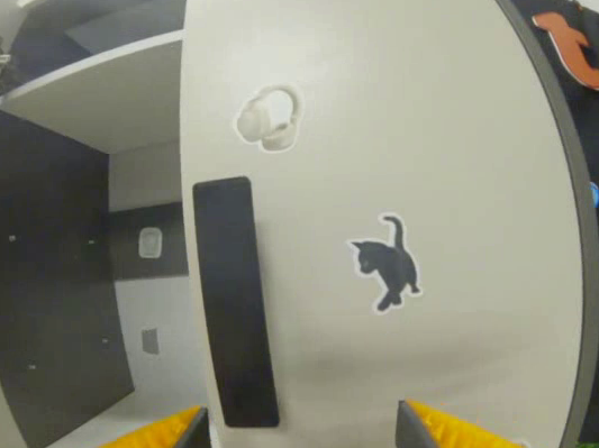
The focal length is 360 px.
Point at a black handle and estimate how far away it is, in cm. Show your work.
Position in the image: (224, 226)
Edge pixels: (204, 308), (263, 300)
Size in pixels = sqrt((263 - 204)**2 + (308 - 300)**2) = 60 px
Physical size ~ 2.9 cm
Distance from the camera = focal length * physical size / size in pixels = 360 * 2.9 / 60 = 17.4 cm
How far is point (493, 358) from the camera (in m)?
0.187
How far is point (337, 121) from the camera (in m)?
0.194
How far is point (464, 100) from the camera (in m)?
0.186
